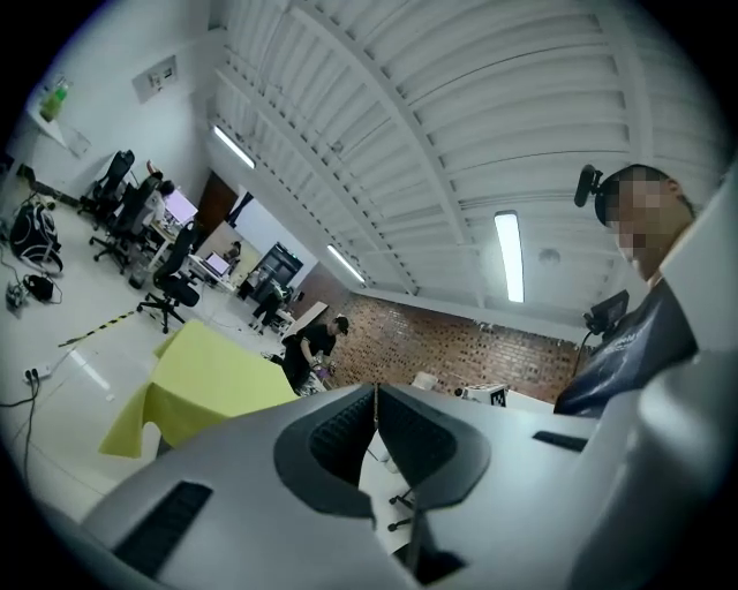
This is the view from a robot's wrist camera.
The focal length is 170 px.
1. Pixel [409, 299] is how far from the camera (m)?
3.80m
2. Pixel [366, 213] is how far from the camera (m)?
2.73m
3. Pixel [223, 227] is how far from the camera (m)?
4.44m
4. Pixel [443, 225] is how far from the camera (m)?
2.09m
5. Pixel [388, 316] is how far from the camera (m)?
3.92m
6. Pixel [341, 368] is how far from the camera (m)?
3.73m
